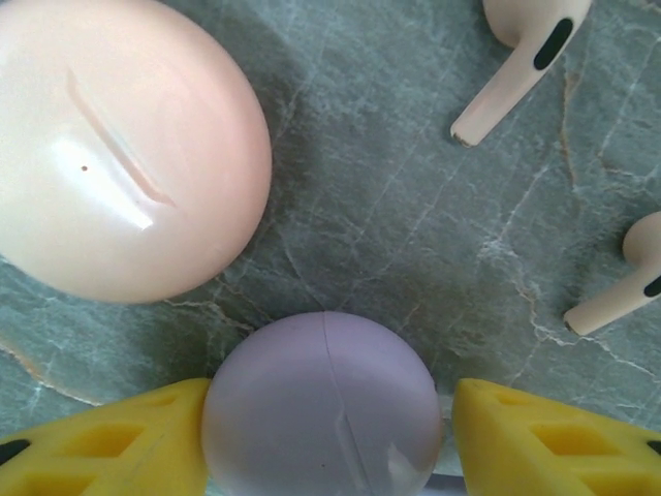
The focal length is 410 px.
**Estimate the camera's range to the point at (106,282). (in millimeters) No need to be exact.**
67

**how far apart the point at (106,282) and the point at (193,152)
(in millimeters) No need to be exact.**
27

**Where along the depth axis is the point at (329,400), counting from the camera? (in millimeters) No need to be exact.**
72

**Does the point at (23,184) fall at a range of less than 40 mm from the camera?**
no

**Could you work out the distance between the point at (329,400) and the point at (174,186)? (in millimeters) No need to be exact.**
45

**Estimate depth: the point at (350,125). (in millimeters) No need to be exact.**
77

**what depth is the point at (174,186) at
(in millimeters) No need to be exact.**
62

